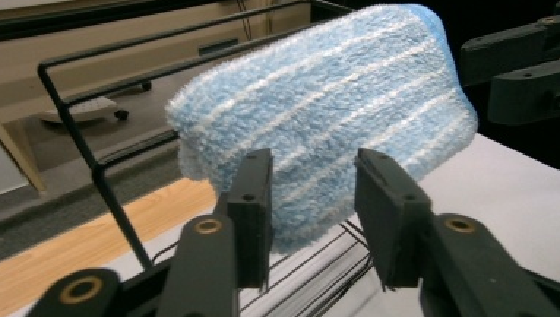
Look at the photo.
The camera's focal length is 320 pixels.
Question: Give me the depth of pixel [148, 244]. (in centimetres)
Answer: 38.8

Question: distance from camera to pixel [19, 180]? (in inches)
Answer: 47.2

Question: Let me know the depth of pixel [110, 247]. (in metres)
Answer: 0.404

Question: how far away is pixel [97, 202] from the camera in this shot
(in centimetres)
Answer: 125.3

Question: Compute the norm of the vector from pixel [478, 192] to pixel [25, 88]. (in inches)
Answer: 54.0

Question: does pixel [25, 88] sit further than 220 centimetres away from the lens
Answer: No.

